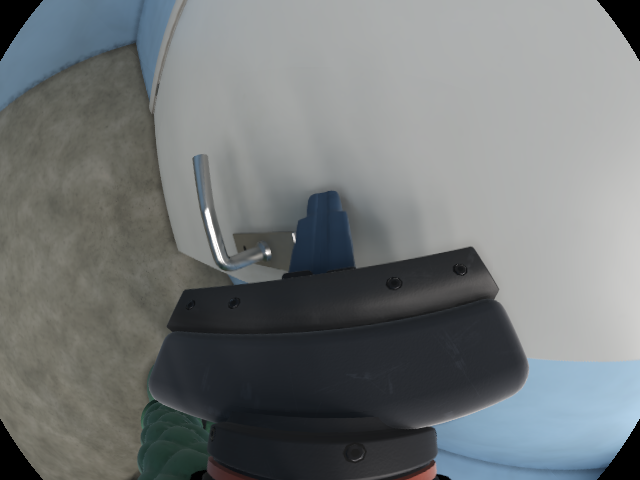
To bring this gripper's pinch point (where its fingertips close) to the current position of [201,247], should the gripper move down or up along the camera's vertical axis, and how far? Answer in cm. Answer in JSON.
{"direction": "down", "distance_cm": 4.4}

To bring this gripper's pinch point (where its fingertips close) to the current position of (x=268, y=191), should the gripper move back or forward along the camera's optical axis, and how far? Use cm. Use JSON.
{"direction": "forward", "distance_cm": 6.1}

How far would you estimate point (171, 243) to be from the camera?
0.973 m

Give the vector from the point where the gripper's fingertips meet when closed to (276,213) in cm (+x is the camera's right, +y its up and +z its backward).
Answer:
(-4.7, 0.2, -6.2)

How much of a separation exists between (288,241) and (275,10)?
9.16 inches

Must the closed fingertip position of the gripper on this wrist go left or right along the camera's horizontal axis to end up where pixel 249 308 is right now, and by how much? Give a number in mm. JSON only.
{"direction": "left", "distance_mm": 26}

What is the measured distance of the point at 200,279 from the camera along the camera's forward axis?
1.086 metres

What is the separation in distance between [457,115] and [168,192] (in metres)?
0.996

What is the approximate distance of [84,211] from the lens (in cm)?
62.3

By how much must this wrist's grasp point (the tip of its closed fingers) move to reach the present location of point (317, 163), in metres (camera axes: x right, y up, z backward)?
(-0.006, 0.032, -0.005)

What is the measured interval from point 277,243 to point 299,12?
220 mm

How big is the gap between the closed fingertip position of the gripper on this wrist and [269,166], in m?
0.084

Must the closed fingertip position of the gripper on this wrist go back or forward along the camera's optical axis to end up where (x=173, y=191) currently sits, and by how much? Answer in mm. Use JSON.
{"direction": "forward", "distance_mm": 503}

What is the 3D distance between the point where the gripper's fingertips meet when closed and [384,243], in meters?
0.048

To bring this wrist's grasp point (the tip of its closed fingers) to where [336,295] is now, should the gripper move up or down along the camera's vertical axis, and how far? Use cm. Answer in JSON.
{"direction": "down", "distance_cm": 4.0}

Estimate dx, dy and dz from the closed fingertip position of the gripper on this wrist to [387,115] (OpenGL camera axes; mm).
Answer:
(34, 46, 44)

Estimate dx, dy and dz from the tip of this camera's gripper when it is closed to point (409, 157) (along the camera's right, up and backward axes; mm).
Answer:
(44, 20, 43)

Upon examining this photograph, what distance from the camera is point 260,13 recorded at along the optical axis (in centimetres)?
13.7

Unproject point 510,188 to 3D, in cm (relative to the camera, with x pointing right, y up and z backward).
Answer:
(8.9, 2.4, -7.4)

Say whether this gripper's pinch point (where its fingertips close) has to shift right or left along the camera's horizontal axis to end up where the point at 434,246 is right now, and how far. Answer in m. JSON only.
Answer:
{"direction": "right", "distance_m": 0.060}
